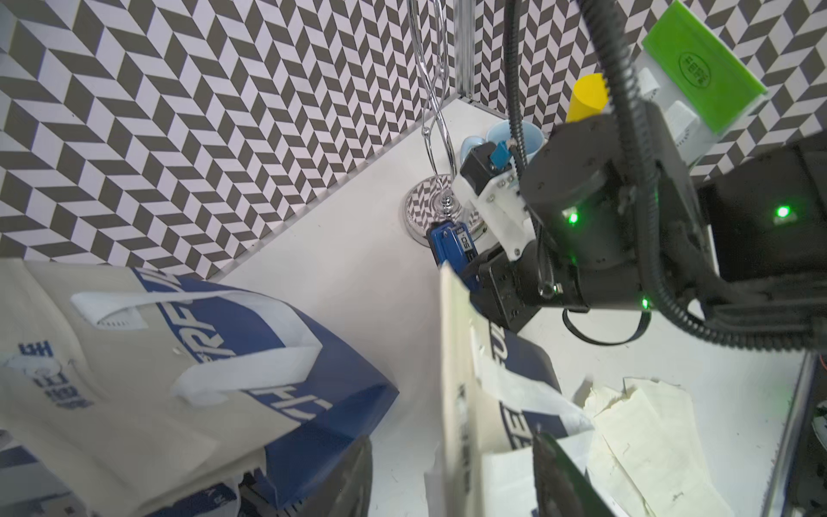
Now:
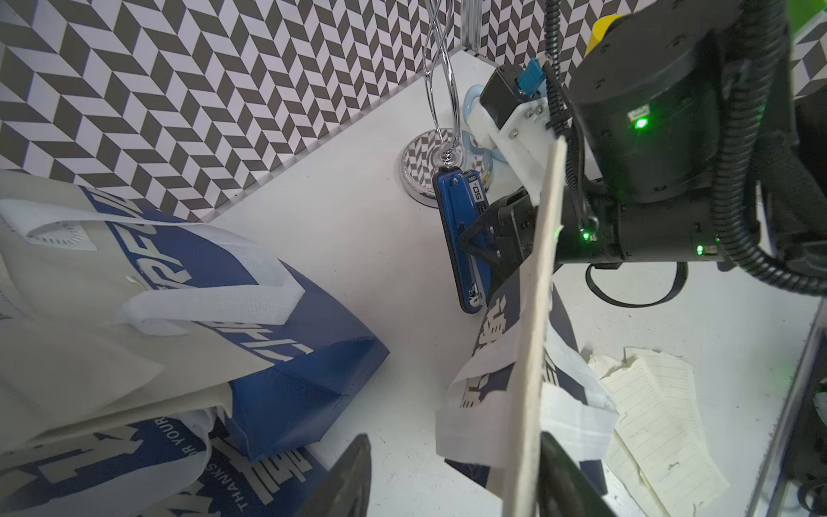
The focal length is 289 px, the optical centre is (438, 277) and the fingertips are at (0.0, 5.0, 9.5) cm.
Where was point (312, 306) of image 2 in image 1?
[328, 357]
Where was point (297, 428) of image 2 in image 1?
[317, 474]
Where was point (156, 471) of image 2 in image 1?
out of view
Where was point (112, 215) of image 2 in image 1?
[159, 293]
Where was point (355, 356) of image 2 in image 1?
[368, 401]
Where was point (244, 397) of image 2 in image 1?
[273, 451]
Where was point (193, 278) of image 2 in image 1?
[225, 341]
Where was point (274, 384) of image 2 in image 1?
[298, 439]
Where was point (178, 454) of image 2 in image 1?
[212, 505]
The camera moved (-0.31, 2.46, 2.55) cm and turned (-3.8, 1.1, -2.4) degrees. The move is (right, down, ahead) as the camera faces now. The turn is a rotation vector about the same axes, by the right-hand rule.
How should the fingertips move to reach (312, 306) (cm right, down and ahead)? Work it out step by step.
Match in image 1: (328, 357)
Lens distortion: small, but non-square pixels can throw off triangulation
Depth ≈ 24.5 cm
Right of the camera ≈ -10.8 cm
Down from the camera ≈ 2.3 cm
Offset = (right, down, depth) - fingertips = (-10.8, 2.3, 24.5) - (0.0, 5.0, 9.5) = (-10.8, -2.7, 15.0) cm
Between the fingers? no
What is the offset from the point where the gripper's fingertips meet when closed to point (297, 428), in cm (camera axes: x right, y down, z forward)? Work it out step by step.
Match in image 1: (317, 474)
Lens distortion: small, but non-square pixels can throw off triangulation
Depth ≈ 21.4 cm
Right of the camera ≈ -10.6 cm
Down from the camera ≈ 10.5 cm
Offset = (right, down, depth) - fingertips = (-10.6, 10.5, 21.4) - (0.0, 5.0, 9.5) = (-10.6, 5.5, 11.9) cm
Between the fingers? no
